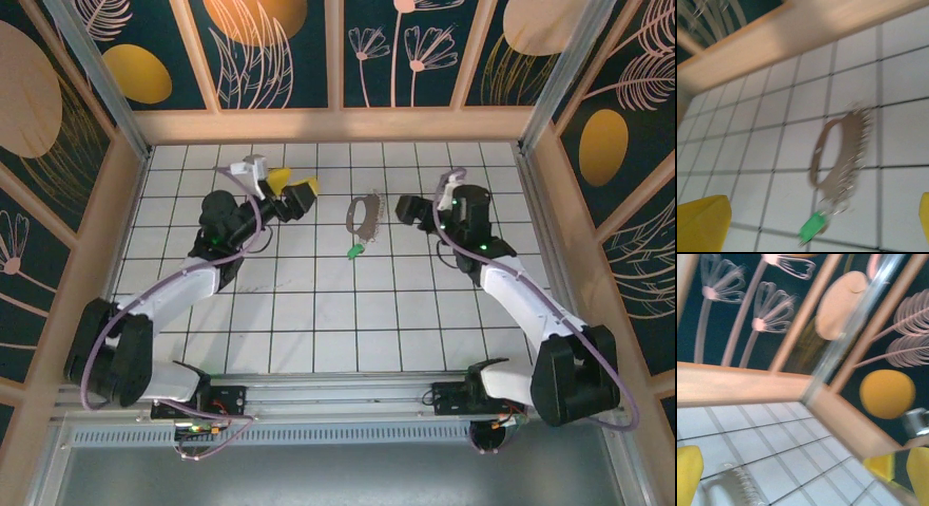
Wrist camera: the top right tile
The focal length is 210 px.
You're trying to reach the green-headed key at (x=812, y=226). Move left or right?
Left
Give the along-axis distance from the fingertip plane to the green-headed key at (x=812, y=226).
About 133 millimetres
